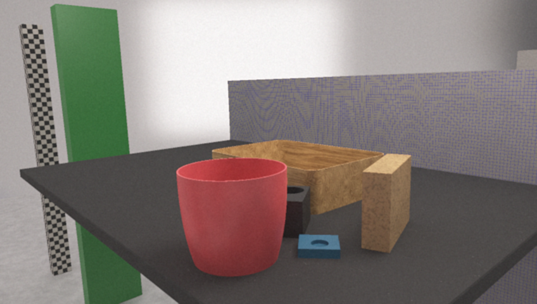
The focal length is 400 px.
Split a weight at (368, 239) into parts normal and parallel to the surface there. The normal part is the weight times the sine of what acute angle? 0°
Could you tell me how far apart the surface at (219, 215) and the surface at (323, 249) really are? 18.6 centimetres
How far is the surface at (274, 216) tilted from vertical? 5°
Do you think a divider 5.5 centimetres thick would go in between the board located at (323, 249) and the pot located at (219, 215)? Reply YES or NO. NO
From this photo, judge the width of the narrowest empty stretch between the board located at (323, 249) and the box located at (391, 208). 3.8 centimetres
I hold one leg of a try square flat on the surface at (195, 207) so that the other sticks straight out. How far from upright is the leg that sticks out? 88°
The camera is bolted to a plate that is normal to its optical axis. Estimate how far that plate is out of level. 80°
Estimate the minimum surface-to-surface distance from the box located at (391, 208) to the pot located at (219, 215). 12.4 centimetres
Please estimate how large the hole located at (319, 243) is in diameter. 3.0 centimetres
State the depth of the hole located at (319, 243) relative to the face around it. 0.7 centimetres
